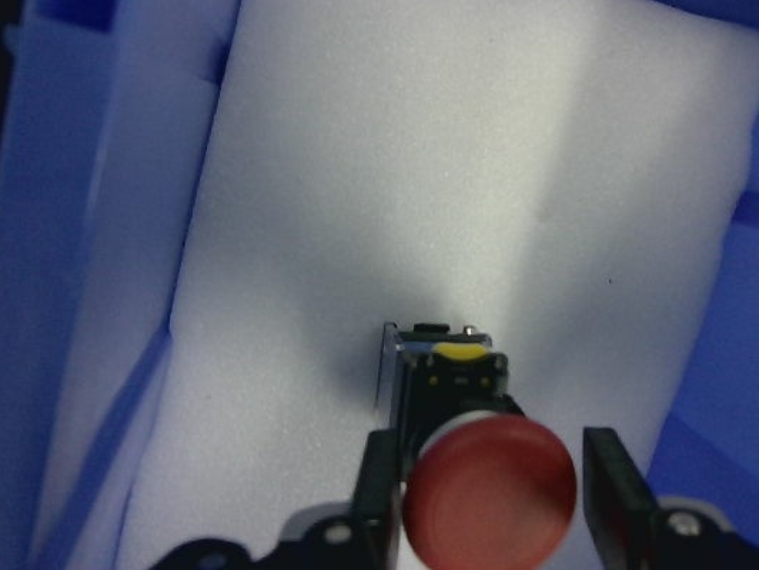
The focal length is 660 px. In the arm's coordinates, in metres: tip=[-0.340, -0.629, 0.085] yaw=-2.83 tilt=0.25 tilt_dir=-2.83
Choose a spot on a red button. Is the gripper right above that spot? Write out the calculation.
Red button: pixel (491, 490)
Going straight down, the gripper lands at: (491, 466)
Offset right in the image ~ -0.008 m
Offset up in the image ~ 0.007 m (measured in the arm's xy plane; from this camera angle, the point appears below the landing spot)
Image right, in the arm's axes = (cos(yaw), sin(yaw)) = (cos(-2.83), sin(-2.83)) = (-0.952, -0.307)
Image up, in the arm's axes = (-sin(yaw), cos(yaw)) = (0.307, -0.952)
Move = offset right * image right + offset up * image up = -0.008 * (-0.952, -0.307) + 0.007 * (0.307, -0.952) = (0.010, -0.004) m
New position = tip + move = (-0.340, -0.629) + (0.010, -0.004) = (-0.330, -0.633) m
Length of the move = sqrt(0.010**2 + (-0.004)**2) = 0.011 m
Lined up (within 0.02 m)? 0.011 < 0.02, so yes
